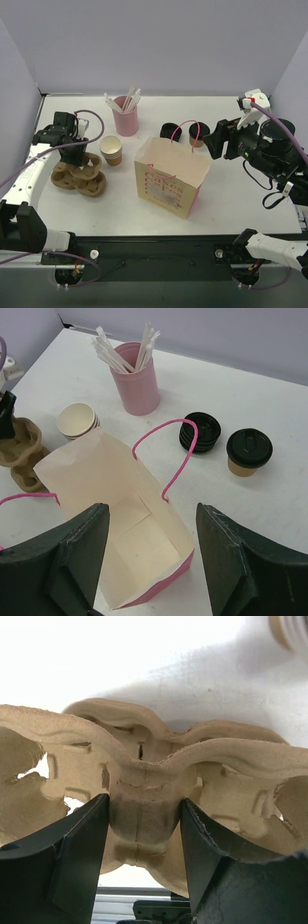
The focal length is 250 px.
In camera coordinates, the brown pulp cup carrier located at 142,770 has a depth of 4.7 inches.
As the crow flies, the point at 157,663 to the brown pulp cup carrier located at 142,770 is 6.3 inches.
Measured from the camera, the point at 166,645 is 9.3 inches away.
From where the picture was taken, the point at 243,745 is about 4.2 inches away.
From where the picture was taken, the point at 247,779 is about 5.6 inches away.
